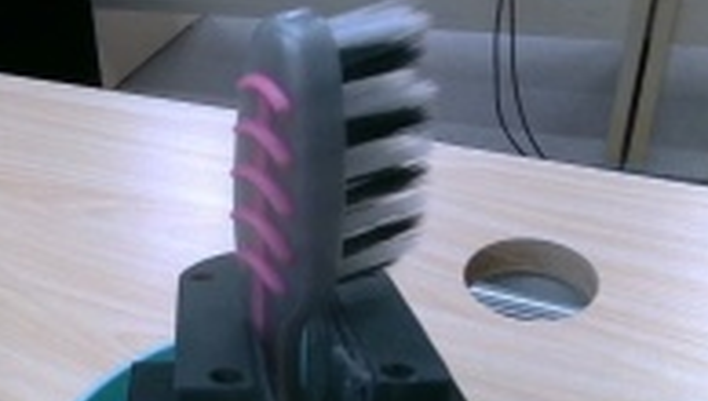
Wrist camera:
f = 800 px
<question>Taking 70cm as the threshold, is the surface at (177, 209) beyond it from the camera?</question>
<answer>No.</answer>
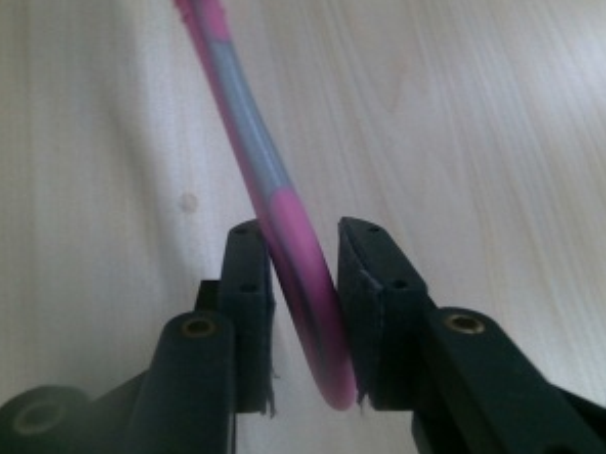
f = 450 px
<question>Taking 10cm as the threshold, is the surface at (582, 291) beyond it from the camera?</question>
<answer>Yes.</answer>
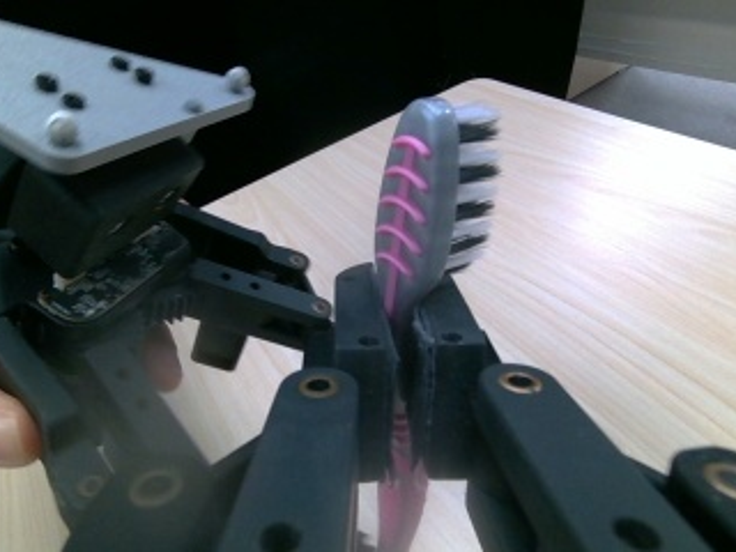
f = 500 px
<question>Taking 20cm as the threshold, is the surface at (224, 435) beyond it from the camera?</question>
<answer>Yes.</answer>
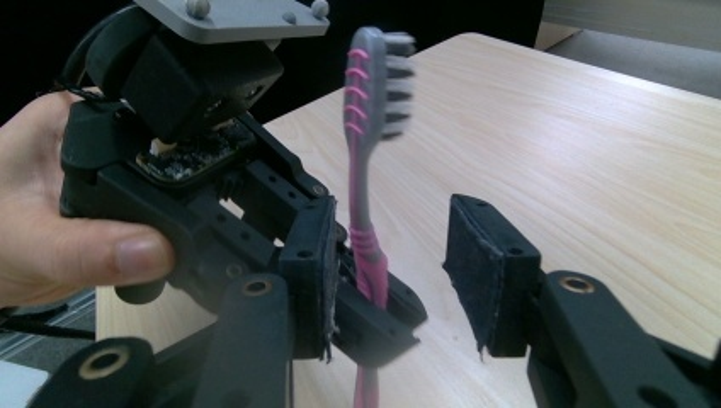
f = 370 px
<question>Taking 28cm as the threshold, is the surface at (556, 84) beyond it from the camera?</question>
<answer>Yes.</answer>
